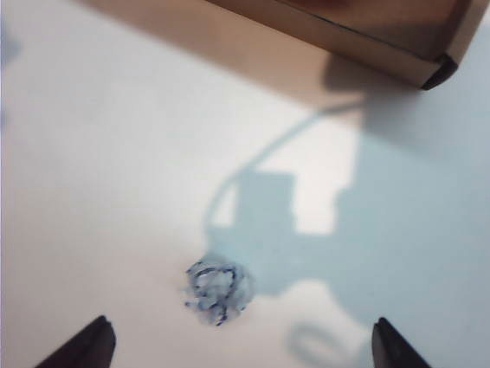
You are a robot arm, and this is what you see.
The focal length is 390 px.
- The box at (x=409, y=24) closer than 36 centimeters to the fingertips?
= yes
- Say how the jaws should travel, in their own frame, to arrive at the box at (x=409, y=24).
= right: 6.6 centimeters, up: 4.6 centimeters, forward: 13.8 centimeters
